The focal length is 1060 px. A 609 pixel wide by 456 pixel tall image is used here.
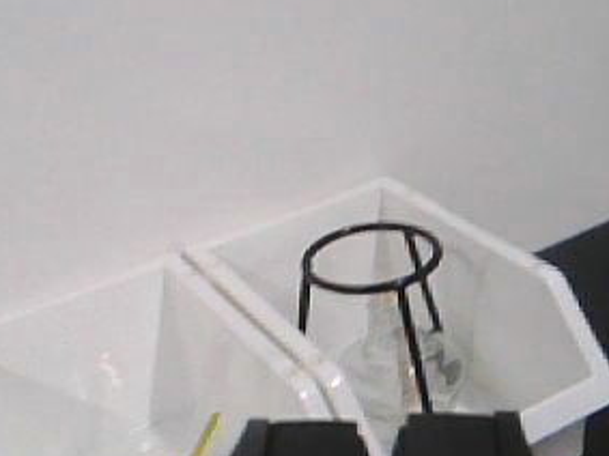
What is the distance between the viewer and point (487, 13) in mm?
736

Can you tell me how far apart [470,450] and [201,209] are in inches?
22.46

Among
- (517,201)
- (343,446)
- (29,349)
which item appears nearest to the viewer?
(343,446)

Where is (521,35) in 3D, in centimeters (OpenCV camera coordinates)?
(15.6, -13.9, 75.9)

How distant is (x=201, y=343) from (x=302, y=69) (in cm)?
18.5

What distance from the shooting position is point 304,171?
705 millimetres

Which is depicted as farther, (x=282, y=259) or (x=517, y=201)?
(x=517, y=201)

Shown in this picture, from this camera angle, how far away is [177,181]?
0.662 m

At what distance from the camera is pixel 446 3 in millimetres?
717

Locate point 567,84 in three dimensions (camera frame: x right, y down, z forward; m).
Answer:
(0.198, -0.109, 0.796)

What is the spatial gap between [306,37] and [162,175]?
0.126m

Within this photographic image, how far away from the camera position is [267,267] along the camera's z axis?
69.3 centimetres

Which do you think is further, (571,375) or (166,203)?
(166,203)

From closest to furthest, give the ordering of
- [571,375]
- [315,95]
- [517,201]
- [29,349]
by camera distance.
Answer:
[571,375]
[29,349]
[315,95]
[517,201]

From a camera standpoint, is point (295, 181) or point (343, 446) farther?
point (295, 181)

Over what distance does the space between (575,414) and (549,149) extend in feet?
0.983

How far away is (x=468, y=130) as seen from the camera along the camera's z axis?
76.2cm

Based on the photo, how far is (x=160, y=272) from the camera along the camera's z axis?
667mm

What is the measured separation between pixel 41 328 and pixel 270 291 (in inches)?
5.60

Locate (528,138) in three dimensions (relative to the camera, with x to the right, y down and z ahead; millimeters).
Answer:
(168, -68, 794)

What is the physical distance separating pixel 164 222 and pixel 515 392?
0.242 metres

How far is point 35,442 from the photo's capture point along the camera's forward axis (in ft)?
2.105

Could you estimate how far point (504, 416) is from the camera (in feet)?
0.396
